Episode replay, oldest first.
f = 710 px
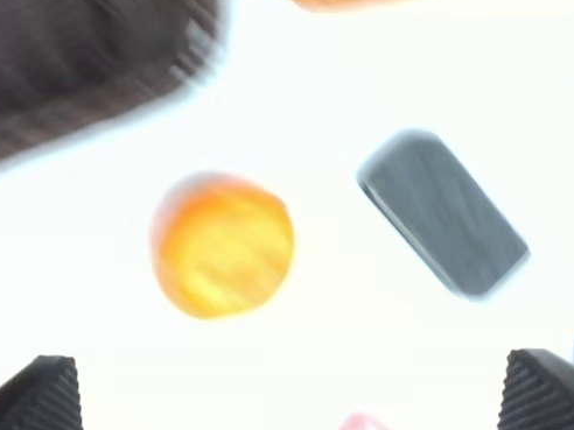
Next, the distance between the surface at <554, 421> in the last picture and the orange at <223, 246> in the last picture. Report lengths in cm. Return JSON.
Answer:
{"answer_cm": 24.3}
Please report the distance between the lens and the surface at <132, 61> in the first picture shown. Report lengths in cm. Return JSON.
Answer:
{"answer_cm": 31.9}
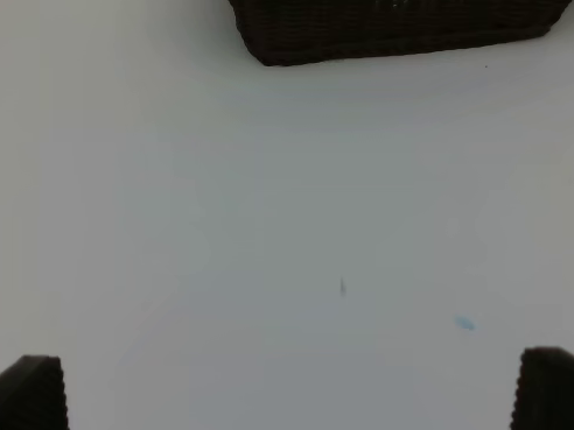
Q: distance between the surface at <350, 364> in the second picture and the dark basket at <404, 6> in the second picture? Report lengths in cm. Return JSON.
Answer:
{"answer_cm": 25.3}
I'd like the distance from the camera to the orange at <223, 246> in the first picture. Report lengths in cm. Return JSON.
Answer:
{"answer_cm": 33.2}
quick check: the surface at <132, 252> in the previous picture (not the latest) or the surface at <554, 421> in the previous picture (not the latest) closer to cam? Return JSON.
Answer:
{"answer": "surface at <554, 421> in the previous picture (not the latest)"}
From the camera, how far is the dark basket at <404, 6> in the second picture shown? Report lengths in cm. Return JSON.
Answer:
{"answer_cm": 49.5}
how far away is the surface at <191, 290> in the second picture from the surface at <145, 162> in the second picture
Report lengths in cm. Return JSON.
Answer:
{"answer_cm": 10.7}
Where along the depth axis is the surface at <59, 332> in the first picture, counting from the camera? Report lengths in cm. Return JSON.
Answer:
{"answer_cm": 34.5}
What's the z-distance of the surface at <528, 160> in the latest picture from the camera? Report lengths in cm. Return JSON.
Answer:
{"answer_cm": 48.8}
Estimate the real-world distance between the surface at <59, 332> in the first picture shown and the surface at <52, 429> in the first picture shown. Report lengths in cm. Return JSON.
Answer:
{"answer_cm": 25.6}
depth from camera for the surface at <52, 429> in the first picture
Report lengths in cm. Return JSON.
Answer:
{"answer_cm": 10.2}
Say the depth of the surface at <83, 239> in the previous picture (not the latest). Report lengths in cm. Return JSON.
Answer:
{"answer_cm": 34.4}
